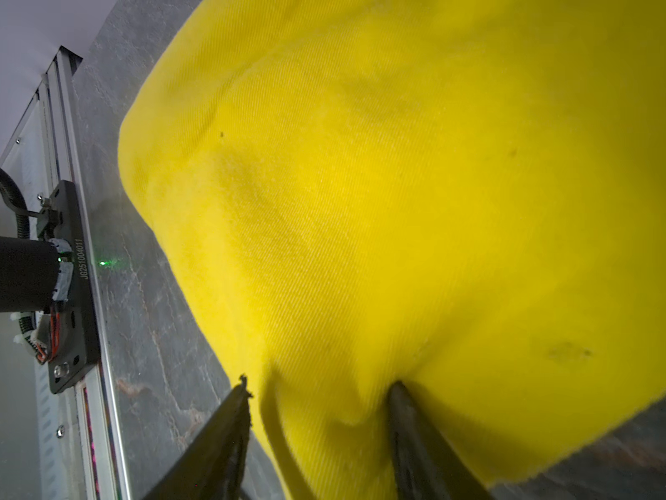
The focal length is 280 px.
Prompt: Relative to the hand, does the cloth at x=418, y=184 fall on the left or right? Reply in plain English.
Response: The cloth at x=418, y=184? right.

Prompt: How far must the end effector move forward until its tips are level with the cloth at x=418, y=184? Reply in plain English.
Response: Around 3.0 centimeters to go.

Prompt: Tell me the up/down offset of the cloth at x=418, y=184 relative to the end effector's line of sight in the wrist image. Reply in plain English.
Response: Just 6.3 centimeters up.

